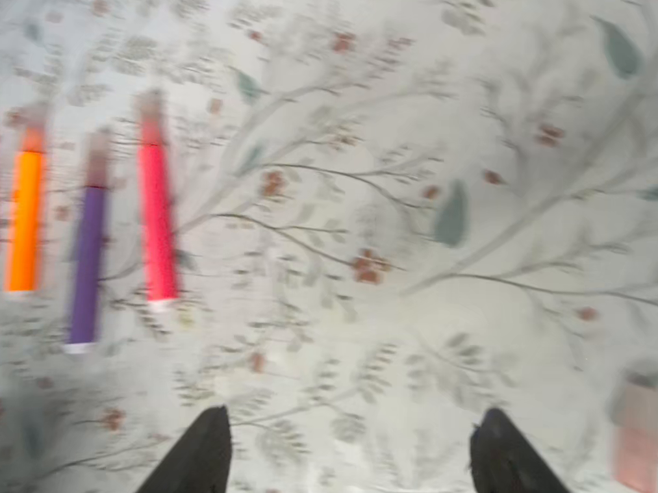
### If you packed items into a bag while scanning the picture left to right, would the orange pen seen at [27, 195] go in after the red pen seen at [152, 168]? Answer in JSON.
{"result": "no"}

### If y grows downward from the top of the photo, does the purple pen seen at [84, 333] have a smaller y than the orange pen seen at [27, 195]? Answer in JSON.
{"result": "no"}

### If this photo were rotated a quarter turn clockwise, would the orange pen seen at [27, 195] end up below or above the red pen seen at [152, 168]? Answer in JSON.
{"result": "above"}

